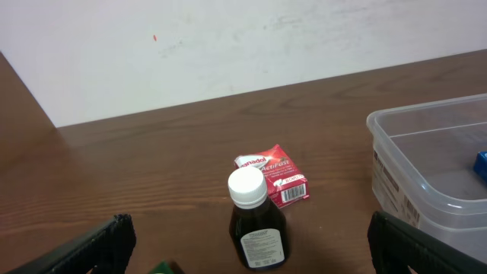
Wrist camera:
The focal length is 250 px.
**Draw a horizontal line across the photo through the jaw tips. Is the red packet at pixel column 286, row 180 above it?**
yes

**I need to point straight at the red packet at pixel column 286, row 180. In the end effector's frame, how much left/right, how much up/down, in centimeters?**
5.0 cm right, then 10.3 cm down

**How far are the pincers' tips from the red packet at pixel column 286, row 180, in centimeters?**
20.7 cm

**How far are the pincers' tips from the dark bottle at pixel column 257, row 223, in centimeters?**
11.8 cm

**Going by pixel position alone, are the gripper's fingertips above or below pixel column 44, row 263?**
above

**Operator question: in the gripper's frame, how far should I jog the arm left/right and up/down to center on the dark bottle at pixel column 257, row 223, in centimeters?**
1.1 cm right, then 8.3 cm down

